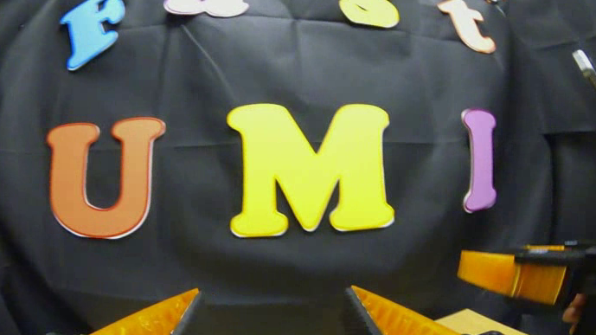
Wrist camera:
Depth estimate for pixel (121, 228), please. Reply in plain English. The estimated depth of pixel (121, 228) from the camera is 44.8 centimeters.
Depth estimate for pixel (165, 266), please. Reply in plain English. The estimated depth of pixel (165, 266) from the camera is 45.4 centimeters.
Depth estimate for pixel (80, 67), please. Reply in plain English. The estimated depth of pixel (80, 67) from the camera is 50.2 centimeters.
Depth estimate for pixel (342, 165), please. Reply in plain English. The estimated depth of pixel (342, 165) from the camera is 55.2 centimeters.
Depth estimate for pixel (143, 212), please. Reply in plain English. The estimated depth of pixel (143, 212) from the camera is 46.4 centimeters.
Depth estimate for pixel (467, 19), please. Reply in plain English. The estimated depth of pixel (467, 19) from the camera is 67.6 centimeters.
